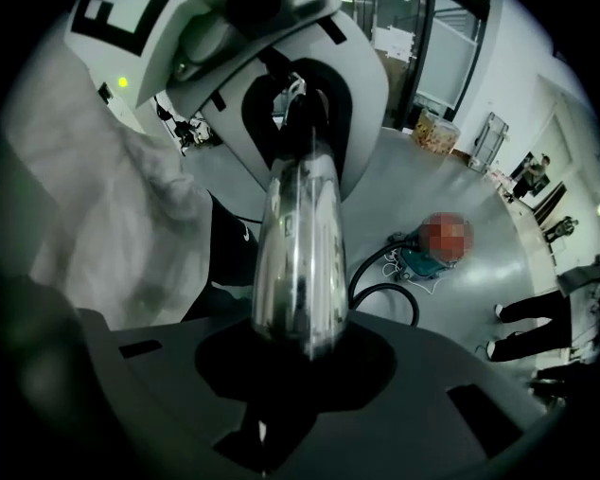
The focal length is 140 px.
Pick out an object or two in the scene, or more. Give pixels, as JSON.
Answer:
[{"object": "wand", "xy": [300, 245]}]

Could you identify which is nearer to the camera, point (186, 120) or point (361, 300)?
point (361, 300)

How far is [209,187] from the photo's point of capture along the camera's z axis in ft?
4.420

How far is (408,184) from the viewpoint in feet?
4.102

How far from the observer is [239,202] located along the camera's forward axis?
1.216 metres

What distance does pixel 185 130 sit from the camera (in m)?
1.479

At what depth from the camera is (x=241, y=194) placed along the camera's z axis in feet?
4.123

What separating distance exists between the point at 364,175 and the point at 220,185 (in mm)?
1511

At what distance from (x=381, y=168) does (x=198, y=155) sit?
8.407ft

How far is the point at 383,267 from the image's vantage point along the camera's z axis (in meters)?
0.906

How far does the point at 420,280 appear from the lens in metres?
0.839

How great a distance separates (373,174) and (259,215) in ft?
3.919

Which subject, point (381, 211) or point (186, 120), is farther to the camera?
point (186, 120)

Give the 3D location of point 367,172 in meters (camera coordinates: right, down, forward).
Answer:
(0.703, -0.690, 1.323)

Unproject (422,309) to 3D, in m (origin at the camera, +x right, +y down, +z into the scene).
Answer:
(0.834, 0.474, 0.757)

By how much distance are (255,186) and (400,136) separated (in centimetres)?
239.2

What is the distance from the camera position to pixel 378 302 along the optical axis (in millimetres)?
811

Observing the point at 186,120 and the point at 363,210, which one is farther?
the point at 186,120
